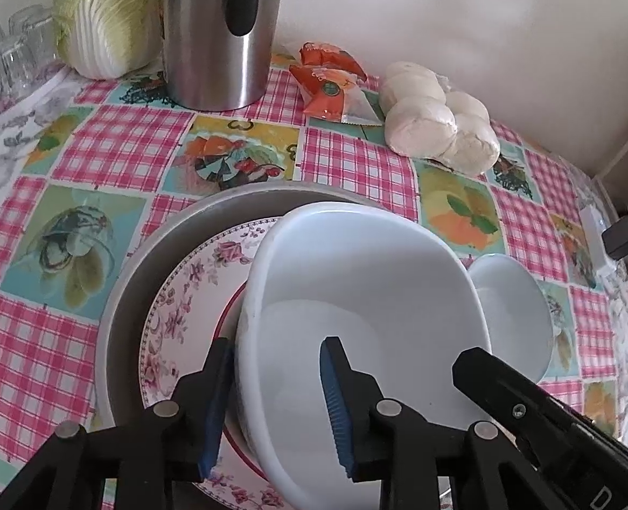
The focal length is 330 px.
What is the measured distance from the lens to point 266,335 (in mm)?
136

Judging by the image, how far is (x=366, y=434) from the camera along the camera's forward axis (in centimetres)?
7.3

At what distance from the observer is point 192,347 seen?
0.180m

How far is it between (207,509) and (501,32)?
65.5 centimetres

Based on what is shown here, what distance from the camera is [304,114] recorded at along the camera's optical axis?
329mm

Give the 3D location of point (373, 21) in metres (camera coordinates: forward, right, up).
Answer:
(0.403, 0.101, 0.351)

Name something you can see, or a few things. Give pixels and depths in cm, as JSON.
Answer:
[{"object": "grey metal pan", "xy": [146, 269], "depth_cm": 17.3}, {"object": "pale green napa cabbage", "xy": [108, 0], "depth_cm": 21.6}, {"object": "chequered pink tablecloth", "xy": [113, 145], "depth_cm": 27.6}]

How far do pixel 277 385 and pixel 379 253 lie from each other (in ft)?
0.234

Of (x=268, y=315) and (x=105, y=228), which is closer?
(x=268, y=315)

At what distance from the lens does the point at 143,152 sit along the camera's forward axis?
0.280 m

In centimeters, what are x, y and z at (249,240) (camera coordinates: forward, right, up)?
(20.7, -4.1, 0.9)

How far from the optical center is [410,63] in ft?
1.193

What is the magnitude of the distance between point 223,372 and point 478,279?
231 mm

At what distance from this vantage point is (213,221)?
0.200 metres

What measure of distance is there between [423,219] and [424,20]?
333 millimetres

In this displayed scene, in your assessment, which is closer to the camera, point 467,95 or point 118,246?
point 118,246

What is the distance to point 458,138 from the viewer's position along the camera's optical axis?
1.080ft
